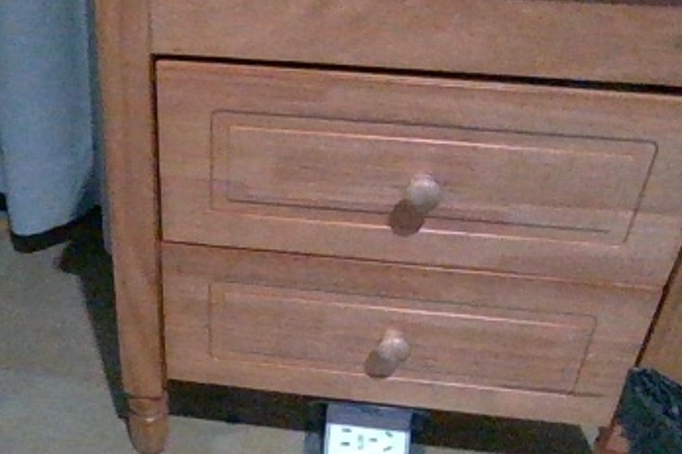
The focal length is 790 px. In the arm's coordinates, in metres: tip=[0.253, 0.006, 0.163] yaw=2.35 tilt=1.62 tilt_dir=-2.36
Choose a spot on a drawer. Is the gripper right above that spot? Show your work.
Drawer: at (272, 158)
Going straight down, the gripper lands: below the picture
Error right in the picture ≈ 0.021 m
Error up in the picture ≈ 0.412 m
Picture right, in the arm's axes = (cos(yaw), sin(yaw)) = (cos(2.35), sin(2.35)) = (-0.703, 0.711)
Picture up, in the arm's axes = (-sin(yaw), cos(yaw)) = (-0.711, -0.703)
Move = error right × picture right + error up × picture up = 0.021 × (-0.703, 0.711) + 0.412 × (-0.711, -0.703) = (-0.308, -0.275) m
Goal = tip + move = (0.253, 0.006) + (-0.308, -0.275) = (-0.055, -0.269) m
Length of the move = √((-0.308)² + (-0.275)²) = 0.413 m
Lined up (within 0.02 m)? 0.413 ≥ 0.02, so no
